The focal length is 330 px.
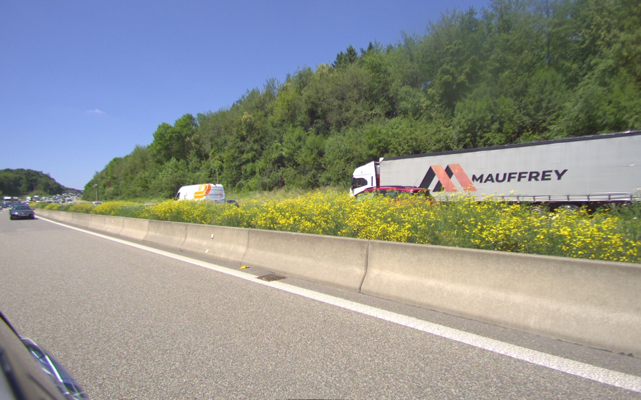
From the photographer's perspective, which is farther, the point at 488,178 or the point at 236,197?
the point at 236,197

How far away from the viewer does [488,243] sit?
4460 mm

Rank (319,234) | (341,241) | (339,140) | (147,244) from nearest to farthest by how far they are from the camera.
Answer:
1. (341,241)
2. (319,234)
3. (147,244)
4. (339,140)

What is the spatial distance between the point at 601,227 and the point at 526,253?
3.24 feet

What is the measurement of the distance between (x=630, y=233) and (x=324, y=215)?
457cm

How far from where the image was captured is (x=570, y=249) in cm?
398

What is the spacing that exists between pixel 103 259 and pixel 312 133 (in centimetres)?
4961

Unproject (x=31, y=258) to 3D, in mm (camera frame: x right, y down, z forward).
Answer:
(-7760, 1591, 9093)

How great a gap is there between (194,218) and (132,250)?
2.10m

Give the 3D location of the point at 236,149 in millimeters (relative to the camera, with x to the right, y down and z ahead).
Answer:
(-15660, -9559, 66149)

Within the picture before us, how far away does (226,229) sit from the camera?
8.65 meters

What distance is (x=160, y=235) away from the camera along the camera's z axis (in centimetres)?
1182

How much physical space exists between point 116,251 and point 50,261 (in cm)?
190

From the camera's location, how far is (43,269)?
25.1ft

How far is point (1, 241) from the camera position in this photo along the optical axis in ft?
44.6

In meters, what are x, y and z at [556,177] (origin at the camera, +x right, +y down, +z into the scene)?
(11.56, -1.01, 15.96)

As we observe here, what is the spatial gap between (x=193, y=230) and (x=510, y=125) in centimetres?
2743

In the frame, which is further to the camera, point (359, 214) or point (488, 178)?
point (488, 178)

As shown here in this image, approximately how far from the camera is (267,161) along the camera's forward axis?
53.5 metres

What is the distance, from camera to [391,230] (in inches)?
224

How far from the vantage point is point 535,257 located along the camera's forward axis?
378 centimetres

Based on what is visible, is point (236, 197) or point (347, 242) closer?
point (347, 242)

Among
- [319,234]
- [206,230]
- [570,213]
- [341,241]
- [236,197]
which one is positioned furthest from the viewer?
[236,197]
